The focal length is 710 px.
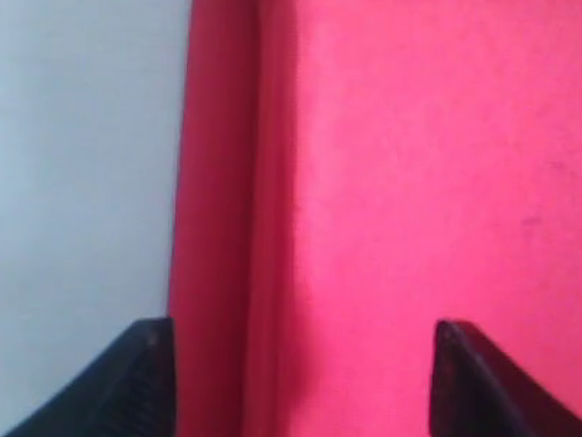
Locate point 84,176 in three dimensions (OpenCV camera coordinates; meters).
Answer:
(-0.043, -0.009, 0.147)

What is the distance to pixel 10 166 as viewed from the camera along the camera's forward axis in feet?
0.470

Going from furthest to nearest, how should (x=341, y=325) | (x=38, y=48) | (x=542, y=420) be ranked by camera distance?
(x=341, y=325) > (x=38, y=48) > (x=542, y=420)

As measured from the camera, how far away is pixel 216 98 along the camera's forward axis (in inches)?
5.92

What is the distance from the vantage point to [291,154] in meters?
0.155

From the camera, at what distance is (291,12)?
15.0cm

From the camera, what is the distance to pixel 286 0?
14.9 cm

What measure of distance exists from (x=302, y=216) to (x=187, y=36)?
4.6cm

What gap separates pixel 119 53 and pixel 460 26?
7.6 cm

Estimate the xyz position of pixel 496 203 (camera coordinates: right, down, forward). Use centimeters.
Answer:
(4.9, -0.4, 17.0)

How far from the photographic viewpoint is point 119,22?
143 millimetres

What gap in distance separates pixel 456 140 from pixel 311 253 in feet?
0.142

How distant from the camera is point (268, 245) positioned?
158mm

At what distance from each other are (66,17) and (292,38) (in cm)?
4.6

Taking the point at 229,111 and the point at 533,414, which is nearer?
the point at 533,414

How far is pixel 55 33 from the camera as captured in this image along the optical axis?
0.141 metres

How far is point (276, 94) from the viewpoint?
152mm

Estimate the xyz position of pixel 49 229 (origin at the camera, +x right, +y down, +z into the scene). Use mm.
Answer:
(-50, 2, 147)

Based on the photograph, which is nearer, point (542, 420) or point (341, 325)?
point (542, 420)

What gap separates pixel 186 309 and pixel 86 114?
0.047 meters

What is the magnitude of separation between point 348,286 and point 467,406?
0.215 ft

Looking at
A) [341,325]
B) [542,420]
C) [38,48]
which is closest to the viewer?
[542,420]
